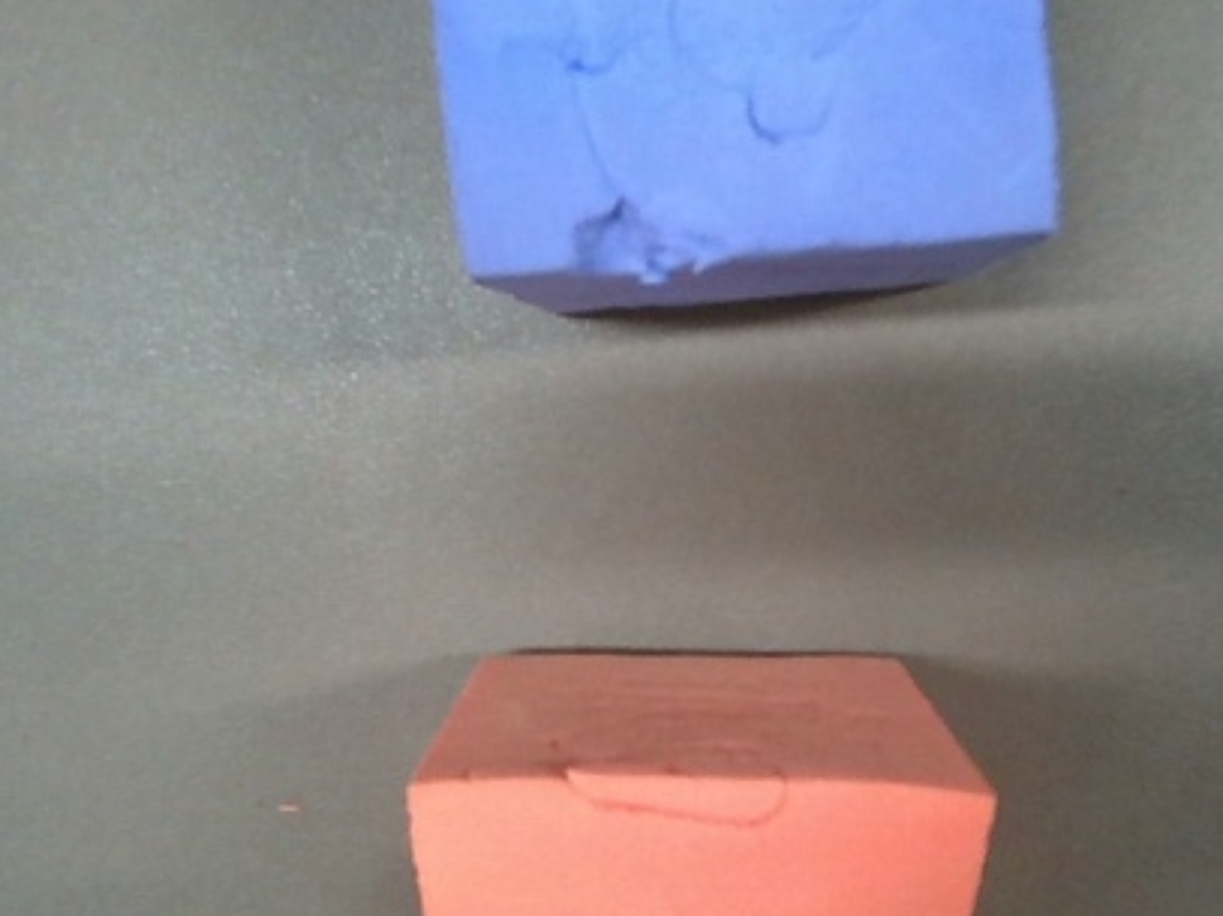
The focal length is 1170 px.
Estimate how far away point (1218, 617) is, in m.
0.185
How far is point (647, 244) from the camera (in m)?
0.121
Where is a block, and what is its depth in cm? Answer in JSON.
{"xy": [743, 76], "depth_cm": 11.8}
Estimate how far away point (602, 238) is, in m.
0.121
